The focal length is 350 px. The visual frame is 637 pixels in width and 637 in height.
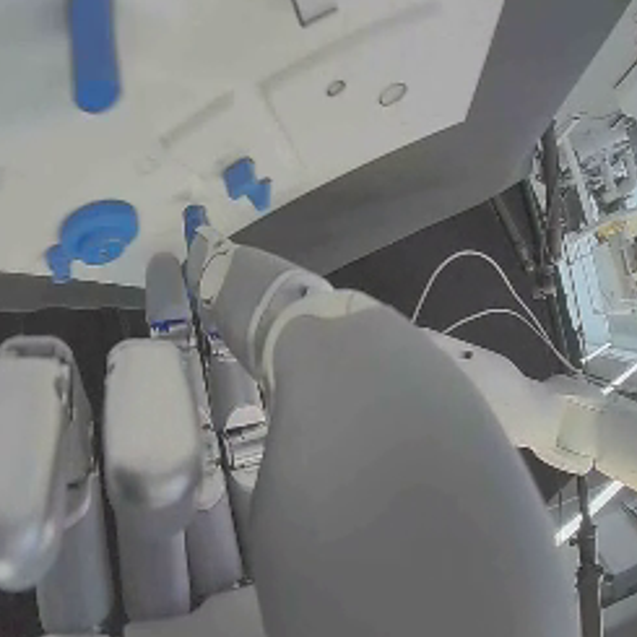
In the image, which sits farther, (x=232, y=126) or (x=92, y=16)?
(x=232, y=126)

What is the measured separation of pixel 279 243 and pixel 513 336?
56.8 cm

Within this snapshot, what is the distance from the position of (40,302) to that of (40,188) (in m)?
0.183

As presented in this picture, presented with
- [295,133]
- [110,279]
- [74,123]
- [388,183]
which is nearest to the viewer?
[74,123]

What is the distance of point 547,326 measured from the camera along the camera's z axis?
0.700m

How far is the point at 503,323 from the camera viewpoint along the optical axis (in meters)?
0.730

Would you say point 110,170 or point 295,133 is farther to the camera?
point 295,133

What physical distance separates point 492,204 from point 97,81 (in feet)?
2.646

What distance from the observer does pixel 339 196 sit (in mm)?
411

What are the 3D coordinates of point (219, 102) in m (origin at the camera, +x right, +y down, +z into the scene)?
(-0.057, -0.104, 0.192)

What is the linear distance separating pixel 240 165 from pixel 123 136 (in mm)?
87

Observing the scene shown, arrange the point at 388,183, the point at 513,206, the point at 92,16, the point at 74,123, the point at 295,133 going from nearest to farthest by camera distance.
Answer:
the point at 92,16
the point at 74,123
the point at 295,133
the point at 388,183
the point at 513,206

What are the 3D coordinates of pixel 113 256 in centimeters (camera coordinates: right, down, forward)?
(-16.6, -4.4, 25.6)

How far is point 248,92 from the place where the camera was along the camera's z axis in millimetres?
195

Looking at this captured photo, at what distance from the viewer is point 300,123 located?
24.2 cm

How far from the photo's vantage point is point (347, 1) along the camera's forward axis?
0.457ft

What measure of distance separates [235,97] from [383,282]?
0.608m

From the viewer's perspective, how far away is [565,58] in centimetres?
26.2

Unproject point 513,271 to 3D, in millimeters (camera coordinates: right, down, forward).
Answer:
(438, -93, 724)

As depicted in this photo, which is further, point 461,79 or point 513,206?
point 513,206

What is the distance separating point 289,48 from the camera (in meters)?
0.175

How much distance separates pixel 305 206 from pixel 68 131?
0.901ft

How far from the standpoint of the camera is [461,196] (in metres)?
0.601
